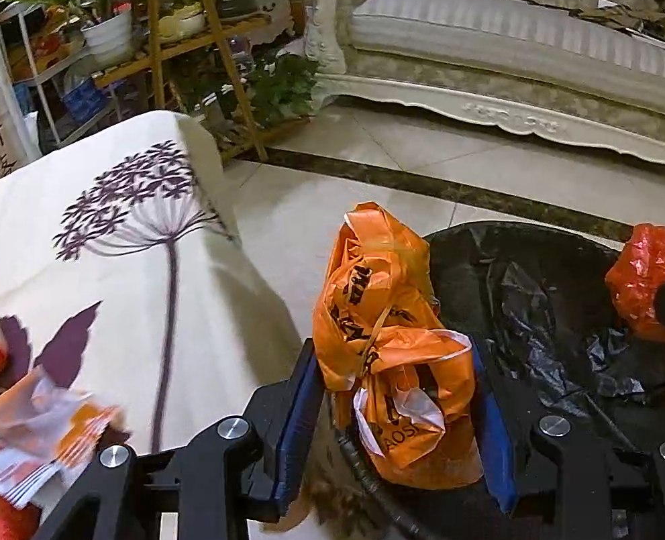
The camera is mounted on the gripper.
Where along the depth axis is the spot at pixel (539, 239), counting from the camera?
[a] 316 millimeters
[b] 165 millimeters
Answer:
[a] 316 millimeters
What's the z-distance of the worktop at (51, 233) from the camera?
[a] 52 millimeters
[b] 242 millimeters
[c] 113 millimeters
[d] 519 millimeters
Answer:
[b] 242 millimeters
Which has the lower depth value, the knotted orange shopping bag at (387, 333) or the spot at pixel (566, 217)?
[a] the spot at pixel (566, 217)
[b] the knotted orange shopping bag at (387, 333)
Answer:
[b] the knotted orange shopping bag at (387, 333)
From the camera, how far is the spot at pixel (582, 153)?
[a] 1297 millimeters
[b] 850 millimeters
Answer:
[a] 1297 millimeters
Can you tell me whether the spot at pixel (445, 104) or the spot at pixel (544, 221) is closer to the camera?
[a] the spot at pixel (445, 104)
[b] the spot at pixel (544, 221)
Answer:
[b] the spot at pixel (544, 221)
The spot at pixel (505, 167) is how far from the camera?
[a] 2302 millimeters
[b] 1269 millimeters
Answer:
[b] 1269 millimeters
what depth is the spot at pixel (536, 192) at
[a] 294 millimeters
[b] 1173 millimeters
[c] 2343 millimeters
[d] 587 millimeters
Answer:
[b] 1173 millimeters
